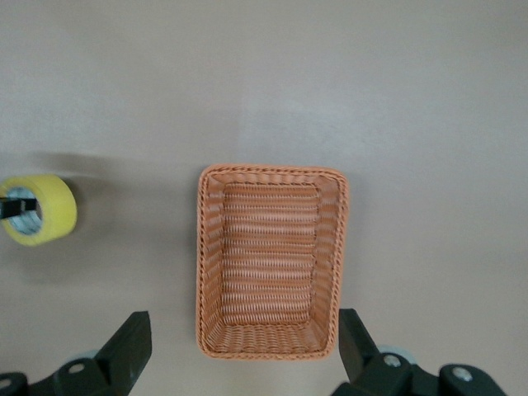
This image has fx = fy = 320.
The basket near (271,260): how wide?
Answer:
about 24.6 cm
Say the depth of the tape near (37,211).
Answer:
about 52.6 cm
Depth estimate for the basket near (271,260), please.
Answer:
about 59.5 cm
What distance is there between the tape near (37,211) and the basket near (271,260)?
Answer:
about 40.8 cm
